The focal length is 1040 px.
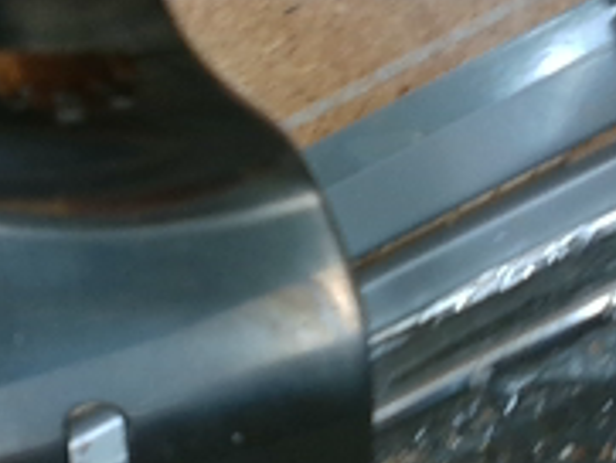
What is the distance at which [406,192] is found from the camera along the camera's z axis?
0.626 ft

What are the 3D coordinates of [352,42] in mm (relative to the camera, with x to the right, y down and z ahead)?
(11, -47, 257)

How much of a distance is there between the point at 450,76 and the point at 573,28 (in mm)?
24

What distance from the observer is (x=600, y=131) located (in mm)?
189

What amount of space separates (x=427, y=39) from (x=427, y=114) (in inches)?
2.77

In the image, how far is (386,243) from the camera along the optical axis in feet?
0.622

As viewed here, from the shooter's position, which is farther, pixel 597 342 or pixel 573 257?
pixel 597 342

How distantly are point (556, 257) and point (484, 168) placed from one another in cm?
2.3

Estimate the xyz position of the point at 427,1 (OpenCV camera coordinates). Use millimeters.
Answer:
(29, -56, 257)

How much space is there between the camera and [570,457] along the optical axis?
0.660 ft

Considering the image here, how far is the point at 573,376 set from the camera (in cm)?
19.8

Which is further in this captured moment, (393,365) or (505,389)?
(505,389)

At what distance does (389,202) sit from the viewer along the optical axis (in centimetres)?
19.1

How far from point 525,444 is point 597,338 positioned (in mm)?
24

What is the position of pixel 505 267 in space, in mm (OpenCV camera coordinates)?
(33, 6, 177)

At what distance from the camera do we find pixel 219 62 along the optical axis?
0.256m

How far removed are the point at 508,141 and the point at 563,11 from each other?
2.7 cm

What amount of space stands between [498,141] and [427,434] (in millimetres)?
56

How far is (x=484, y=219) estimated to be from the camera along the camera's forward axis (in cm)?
18.2

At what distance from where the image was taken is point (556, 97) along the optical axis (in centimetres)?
19.2
